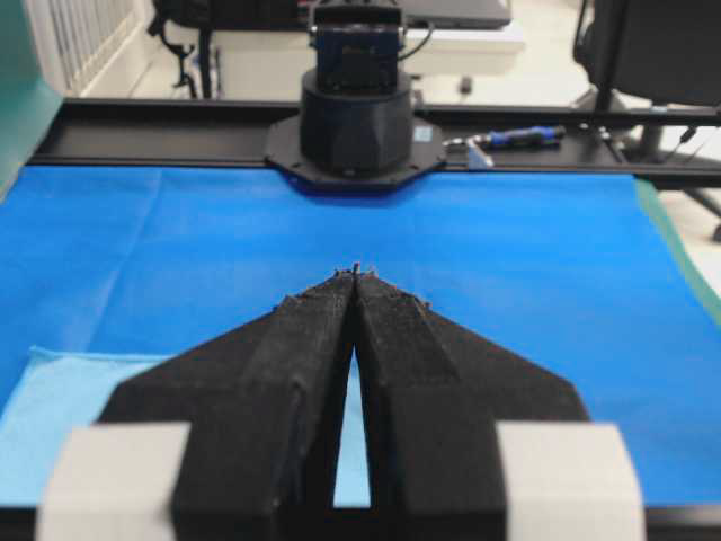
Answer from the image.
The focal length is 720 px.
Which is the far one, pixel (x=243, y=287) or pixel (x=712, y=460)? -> pixel (x=243, y=287)
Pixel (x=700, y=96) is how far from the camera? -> around 1294 mm
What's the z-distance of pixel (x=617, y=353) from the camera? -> around 108 mm
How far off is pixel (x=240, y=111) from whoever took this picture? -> around 668 mm
